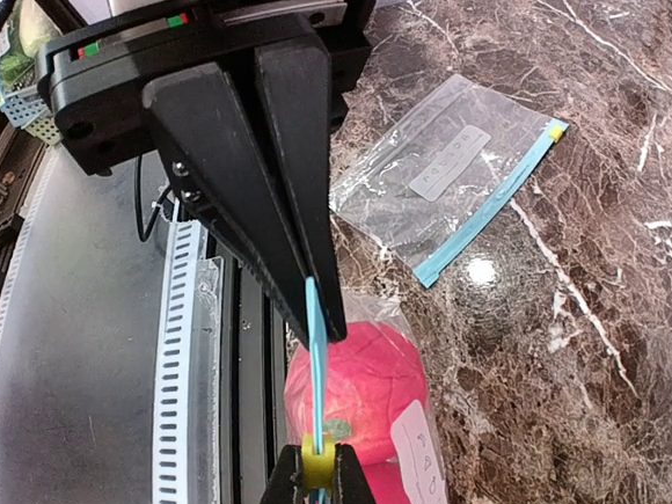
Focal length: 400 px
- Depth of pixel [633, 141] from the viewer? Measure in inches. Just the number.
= 11.0
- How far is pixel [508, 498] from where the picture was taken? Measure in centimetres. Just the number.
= 19.8
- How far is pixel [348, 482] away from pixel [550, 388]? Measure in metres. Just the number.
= 0.207
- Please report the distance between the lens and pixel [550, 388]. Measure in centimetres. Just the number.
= 22.2
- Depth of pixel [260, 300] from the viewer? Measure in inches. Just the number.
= 12.5
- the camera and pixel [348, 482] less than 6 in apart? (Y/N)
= Y
